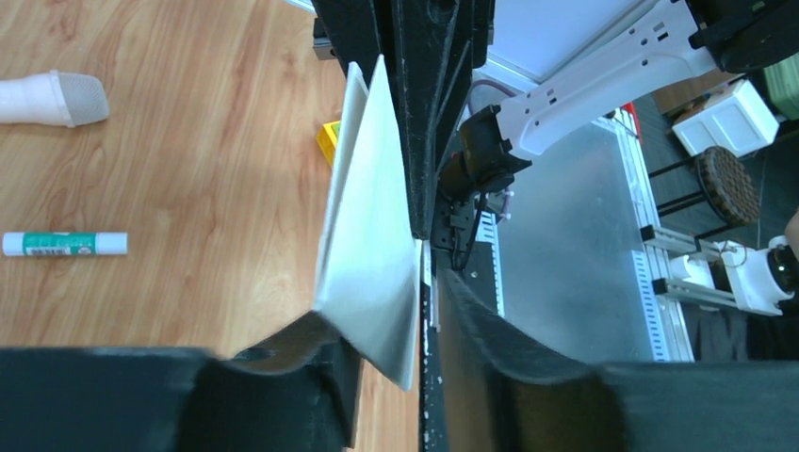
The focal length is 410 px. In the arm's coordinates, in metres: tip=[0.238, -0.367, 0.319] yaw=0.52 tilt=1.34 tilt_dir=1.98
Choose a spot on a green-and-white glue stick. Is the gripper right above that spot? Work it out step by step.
Green-and-white glue stick: pixel (24, 244)
Where the gripper would land: (403, 277)
Gap right in the image ≈ -0.206 m
Gap up in the image ≈ 0.074 m
Image right, in the arm's axes = (cos(yaw), sin(yaw)) = (cos(0.52), sin(0.52)) = (0.868, 0.497)
Image up, in the arm's axes = (-sin(yaw), cos(yaw)) = (-0.497, 0.868)
Move = gap right * image right + gap up * image up = -0.206 * (0.868, 0.497) + 0.074 * (-0.497, 0.868) = (-0.216, -0.038) m
Goal = tip + move = (0.238, -0.367) + (-0.216, -0.038) = (0.022, -0.405) m
Length of the move = sqrt((-0.216)^2 + (-0.038)^2) = 0.219 m
Lined up (within 0.02 m)? 0.219 >= 0.02, so no
